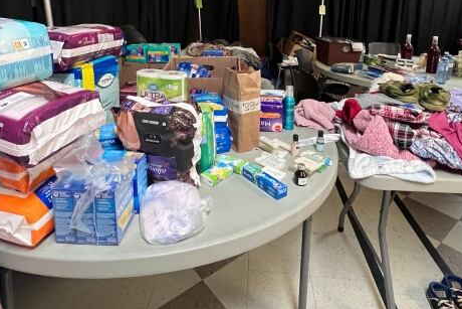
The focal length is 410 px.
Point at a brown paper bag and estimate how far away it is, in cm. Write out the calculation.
Location: (243, 106)
Opposite edges: (241, 64), (245, 150)
Size in the image = sqrt((245 - 241)^2 + (150 - 64)^2) = 86 px
Real size ≈ 29.6 cm
Depth = focal length * real size / size in the image = 410 * 29.6 / 86 = 141.1 cm
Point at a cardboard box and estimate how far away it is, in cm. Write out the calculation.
Location: (210, 65)
Opposite edges: (163, 67), (235, 67)
Size in the image = 235 - 163 = 72 px
Real size ≈ 31.4 cm
Depth = focal length * real size / size in the image = 410 * 31.4 / 72 = 178.8 cm
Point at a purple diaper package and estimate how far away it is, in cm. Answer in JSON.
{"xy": [31, 120], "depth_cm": 96.6}
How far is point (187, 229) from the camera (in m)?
1.037
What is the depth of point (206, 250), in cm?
101.1
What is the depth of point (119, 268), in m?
0.971
